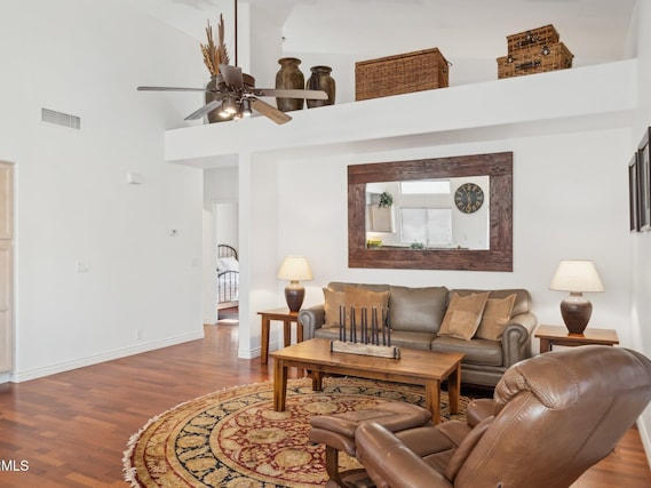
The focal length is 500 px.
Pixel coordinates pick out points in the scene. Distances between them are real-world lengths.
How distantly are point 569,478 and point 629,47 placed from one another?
4.82 metres

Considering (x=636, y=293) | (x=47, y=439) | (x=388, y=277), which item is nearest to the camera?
(x=47, y=439)

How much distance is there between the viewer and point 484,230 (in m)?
5.31

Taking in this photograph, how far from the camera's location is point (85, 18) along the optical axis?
18.4 feet

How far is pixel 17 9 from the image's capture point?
4935 mm

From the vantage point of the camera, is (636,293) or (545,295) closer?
(636,293)

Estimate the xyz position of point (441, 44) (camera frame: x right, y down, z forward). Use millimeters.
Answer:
(1474, -2559, 6432)

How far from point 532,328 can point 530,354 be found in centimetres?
25

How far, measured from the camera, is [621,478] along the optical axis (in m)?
2.99

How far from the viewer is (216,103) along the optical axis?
370 cm

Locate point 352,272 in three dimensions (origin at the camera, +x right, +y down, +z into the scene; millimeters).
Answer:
(331, 347, 6070)

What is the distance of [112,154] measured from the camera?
5977mm

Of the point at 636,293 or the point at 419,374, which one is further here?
the point at 636,293

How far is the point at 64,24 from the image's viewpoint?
5402 mm

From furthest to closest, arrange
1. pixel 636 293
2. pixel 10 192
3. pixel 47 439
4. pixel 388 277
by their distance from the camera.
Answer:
pixel 388 277, pixel 10 192, pixel 636 293, pixel 47 439

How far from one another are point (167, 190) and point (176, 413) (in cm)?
365

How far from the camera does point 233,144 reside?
19.8ft

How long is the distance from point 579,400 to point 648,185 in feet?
7.07

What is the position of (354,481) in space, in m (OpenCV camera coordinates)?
(0.15, 1.25, 2.63)

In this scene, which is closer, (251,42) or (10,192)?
(10,192)

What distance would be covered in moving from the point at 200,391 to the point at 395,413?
2.45m

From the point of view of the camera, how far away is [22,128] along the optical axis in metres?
4.99

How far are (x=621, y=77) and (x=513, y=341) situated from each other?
233 cm
